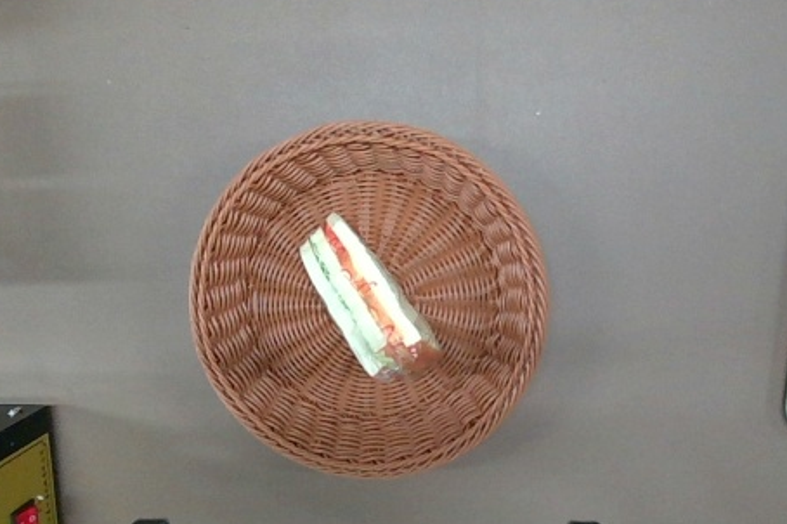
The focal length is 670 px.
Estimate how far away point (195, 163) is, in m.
0.580
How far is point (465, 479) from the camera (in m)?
0.627
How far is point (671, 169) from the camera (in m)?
0.577
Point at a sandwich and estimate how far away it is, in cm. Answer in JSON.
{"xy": [368, 301], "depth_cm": 49.8}
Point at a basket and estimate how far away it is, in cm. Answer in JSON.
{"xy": [260, 368], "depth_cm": 59.3}
